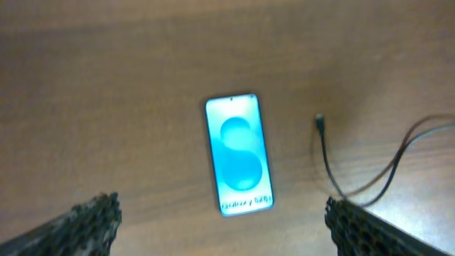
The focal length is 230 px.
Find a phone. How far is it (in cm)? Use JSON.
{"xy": [234, 124], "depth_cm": 31.9}
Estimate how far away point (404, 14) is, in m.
0.370
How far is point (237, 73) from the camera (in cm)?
33.4
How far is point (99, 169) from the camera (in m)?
0.305
